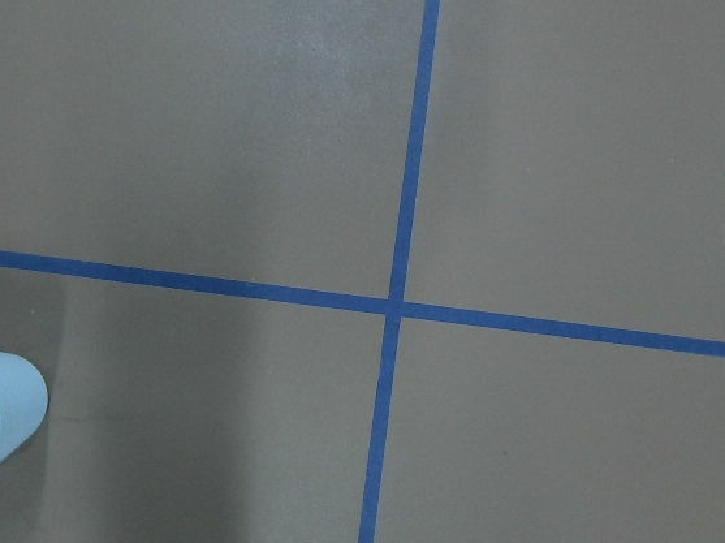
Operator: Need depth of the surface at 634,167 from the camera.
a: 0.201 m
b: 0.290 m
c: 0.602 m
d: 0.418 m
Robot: d
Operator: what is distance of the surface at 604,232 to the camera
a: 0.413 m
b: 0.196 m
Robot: a
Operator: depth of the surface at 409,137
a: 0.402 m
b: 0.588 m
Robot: a
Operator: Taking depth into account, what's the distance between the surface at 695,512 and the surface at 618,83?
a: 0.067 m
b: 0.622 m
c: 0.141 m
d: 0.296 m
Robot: d
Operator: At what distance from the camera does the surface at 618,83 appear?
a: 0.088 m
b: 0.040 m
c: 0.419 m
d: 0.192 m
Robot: c
